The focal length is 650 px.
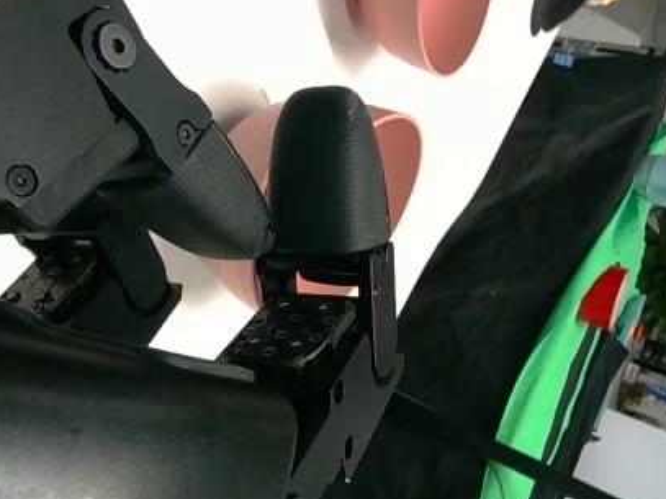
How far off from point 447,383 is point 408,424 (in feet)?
0.28

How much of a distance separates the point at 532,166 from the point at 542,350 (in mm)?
254

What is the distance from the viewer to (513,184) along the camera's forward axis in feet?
2.96

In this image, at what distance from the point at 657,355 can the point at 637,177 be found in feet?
12.70

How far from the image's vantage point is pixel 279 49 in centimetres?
35.5

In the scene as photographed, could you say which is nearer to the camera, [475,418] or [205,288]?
[205,288]

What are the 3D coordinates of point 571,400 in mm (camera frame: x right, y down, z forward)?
(389, 246, 1062)

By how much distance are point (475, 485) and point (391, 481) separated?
0.12 meters

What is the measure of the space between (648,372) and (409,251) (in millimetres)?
4327

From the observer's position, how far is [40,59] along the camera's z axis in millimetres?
74

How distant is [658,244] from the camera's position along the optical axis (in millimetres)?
2677

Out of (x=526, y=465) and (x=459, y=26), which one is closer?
(x=459, y=26)

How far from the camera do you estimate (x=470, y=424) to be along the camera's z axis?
919 mm

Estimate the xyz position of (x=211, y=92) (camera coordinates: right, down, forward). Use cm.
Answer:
(-6.0, -7.8, 31.9)

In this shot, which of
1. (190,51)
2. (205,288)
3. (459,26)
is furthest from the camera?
(459,26)

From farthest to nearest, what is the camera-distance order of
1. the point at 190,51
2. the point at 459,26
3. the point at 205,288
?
the point at 459,26 → the point at 205,288 → the point at 190,51

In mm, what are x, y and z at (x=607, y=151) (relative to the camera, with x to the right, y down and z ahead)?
(379, -136, 903)

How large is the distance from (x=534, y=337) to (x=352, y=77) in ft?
1.86

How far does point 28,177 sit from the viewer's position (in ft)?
0.25

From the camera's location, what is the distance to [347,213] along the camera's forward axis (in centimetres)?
13.3

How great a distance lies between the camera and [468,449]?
0.89 meters

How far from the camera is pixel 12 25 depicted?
0.234 feet
